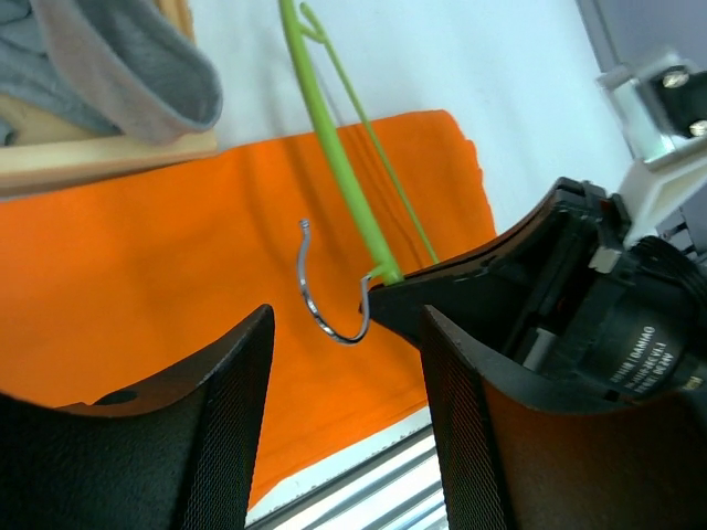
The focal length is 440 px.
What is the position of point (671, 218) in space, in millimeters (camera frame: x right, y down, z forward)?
(381, -59, 516)

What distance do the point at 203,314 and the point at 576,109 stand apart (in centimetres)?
42.2

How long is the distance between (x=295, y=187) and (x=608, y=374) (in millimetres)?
238

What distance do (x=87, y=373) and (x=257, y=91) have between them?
0.245m

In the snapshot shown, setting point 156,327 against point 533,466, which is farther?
point 156,327

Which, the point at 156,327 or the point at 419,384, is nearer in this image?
the point at 156,327

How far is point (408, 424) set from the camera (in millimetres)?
376

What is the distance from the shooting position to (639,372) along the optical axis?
0.568 feet

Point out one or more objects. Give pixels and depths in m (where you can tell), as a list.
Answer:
- round black motor housing (635,348): 0.171 m
- lime-green hanger (338,166)

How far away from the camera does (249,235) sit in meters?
0.319

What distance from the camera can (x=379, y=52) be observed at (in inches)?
15.28

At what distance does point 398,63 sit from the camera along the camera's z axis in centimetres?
39.3

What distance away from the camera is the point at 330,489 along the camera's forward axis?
35.1cm

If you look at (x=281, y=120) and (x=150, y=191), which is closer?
(x=150, y=191)

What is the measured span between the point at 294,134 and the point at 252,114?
3.7 cm

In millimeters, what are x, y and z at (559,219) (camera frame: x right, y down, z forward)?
(78, -18, 164)

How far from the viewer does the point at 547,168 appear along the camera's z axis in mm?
436

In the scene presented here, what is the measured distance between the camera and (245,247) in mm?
318
